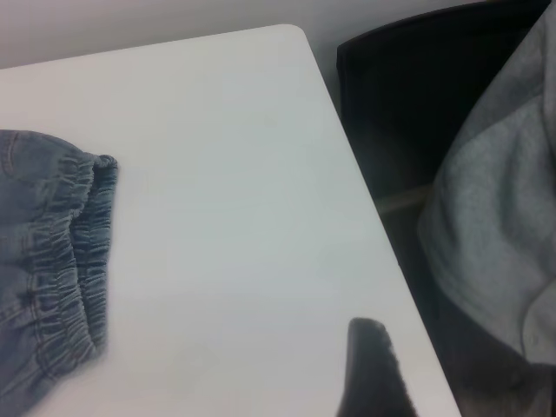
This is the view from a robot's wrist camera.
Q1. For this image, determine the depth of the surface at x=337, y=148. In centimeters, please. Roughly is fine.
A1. 59 centimeters or so.

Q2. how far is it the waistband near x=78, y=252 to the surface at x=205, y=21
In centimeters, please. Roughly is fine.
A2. It comes to 46 centimeters.

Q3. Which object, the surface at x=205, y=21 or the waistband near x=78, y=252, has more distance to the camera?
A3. The surface at x=205, y=21 lies farther out.

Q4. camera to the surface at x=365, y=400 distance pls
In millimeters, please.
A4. The surface at x=365, y=400 sits about 90 millimeters away.

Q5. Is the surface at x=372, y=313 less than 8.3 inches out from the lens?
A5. No

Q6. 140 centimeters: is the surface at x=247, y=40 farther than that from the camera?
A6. No

